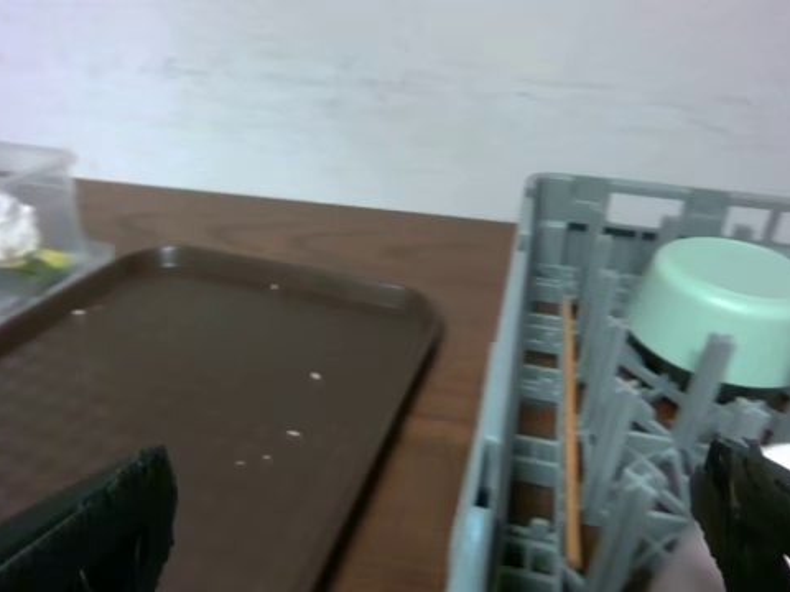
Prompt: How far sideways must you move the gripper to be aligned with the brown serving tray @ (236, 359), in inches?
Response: Just about 5.5 in to the left.

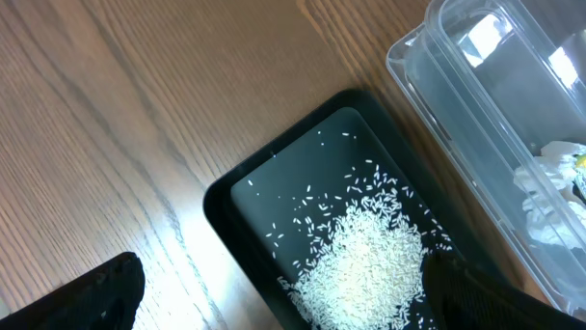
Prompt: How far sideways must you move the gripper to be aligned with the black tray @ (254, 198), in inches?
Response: Just about 1.0 in to the left.

